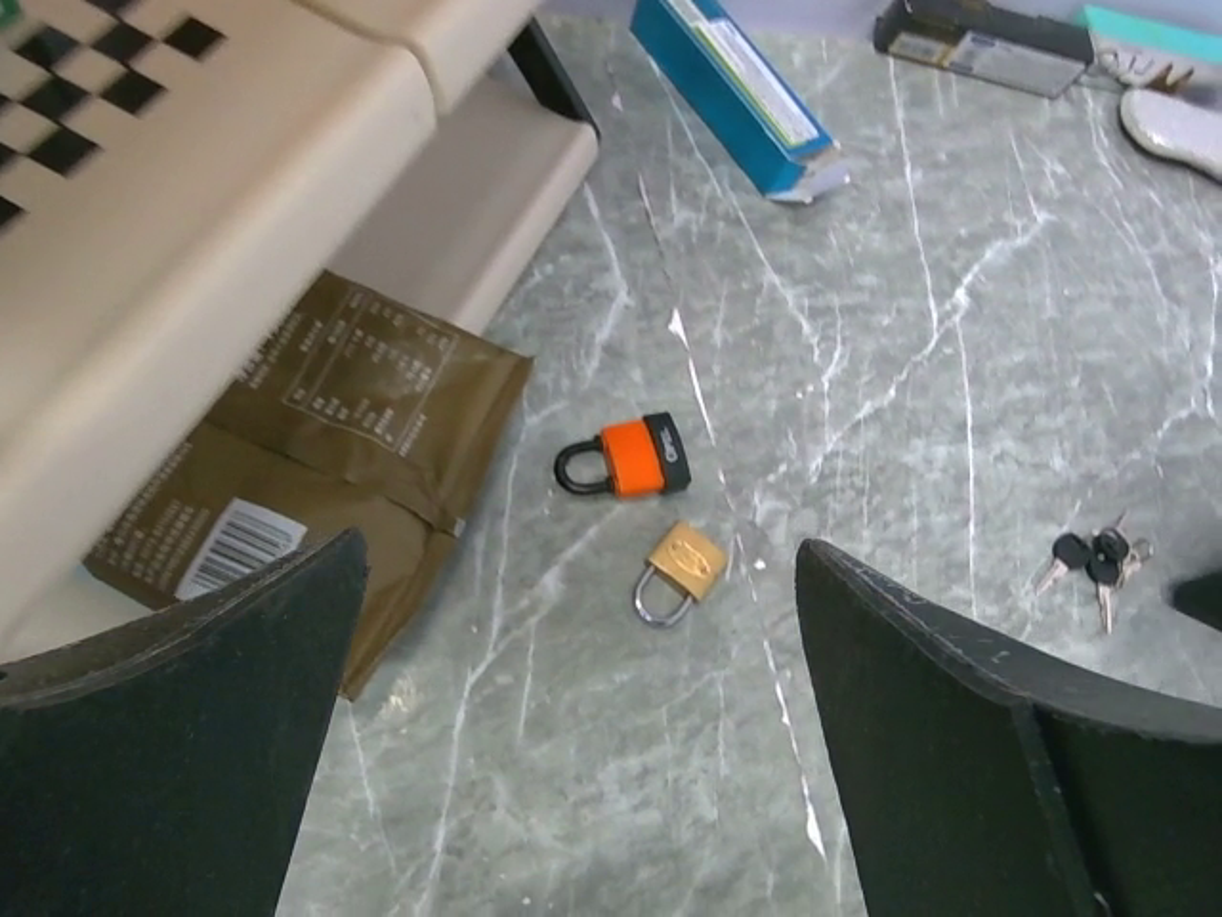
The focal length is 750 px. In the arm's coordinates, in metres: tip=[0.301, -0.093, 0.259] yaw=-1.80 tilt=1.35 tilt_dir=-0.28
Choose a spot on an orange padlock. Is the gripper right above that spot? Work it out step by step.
Orange padlock: at (642, 449)
Where the gripper would land: (479, 718)
Error right in the image ≈ 0.075 m
Error up in the image ≈ 0.143 m
Image right, in the arm's axes = (cos(yaw), sin(yaw)) = (cos(-1.80), sin(-1.80)) = (-0.227, -0.974)
Image up, in the arm's axes = (-sin(yaw), cos(yaw)) = (0.974, -0.227)
Move = error right × image right + error up × image up = 0.075 × (-0.227, -0.974) + 0.143 × (0.974, -0.227) = (0.122, -0.106) m
Goal = tip + move = (0.301, -0.093) + (0.122, -0.106) = (0.423, -0.199) m
Length of the move = √(0.122² + (-0.106)²) = 0.162 m
Lined up (within 0.02 m)? 0.162 ≥ 0.02, so no
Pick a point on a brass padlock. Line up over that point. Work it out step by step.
Brass padlock: at (690, 562)
Where the gripper would land: (479, 718)
Error right in the image ≈ 0.105 m
Error up in the image ≈ 0.084 m
Image right, in the arm's axes = (cos(yaw), sin(yaw)) = (cos(-1.80), sin(-1.80)) = (-0.227, -0.974)
Image up, in the arm's axes = (-sin(yaw), cos(yaw)) = (0.974, -0.227)
Move = error right × image right + error up × image up = 0.105 × (-0.227, -0.974) + 0.084 × (0.974, -0.227) = (0.058, -0.121) m
Goal = tip + move = (0.301, -0.093) + (0.058, -0.121) = (0.359, -0.214) m
Length of the move = √(0.058² + (-0.121)²) = 0.134 m
Lined up before the move (within 0.02 m)? 0.134 ≥ 0.02, so no
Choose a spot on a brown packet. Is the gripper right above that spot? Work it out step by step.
Brown packet: at (367, 411)
Where the gripper would land: (479, 718)
Error right in the image ≈ -0.071 m
Error up in the image ≈ 0.133 m
Image right, in the arm's axes = (cos(yaw), sin(yaw)) = (cos(-1.80), sin(-1.80)) = (-0.227, -0.974)
Image up, in the arm's axes = (-sin(yaw), cos(yaw)) = (0.974, -0.227)
Move = error right × image right + error up × image up = -0.071 × (-0.227, -0.974) + 0.133 × (0.974, -0.227) = (0.146, 0.039) m
Goal = tip + move = (0.301, -0.093) + (0.146, 0.039) = (0.447, -0.054) m
Length of the move = √(0.146² + 0.039²) = 0.151 m
Lined up (within 0.02 m)? 0.151 ≥ 0.02, so no
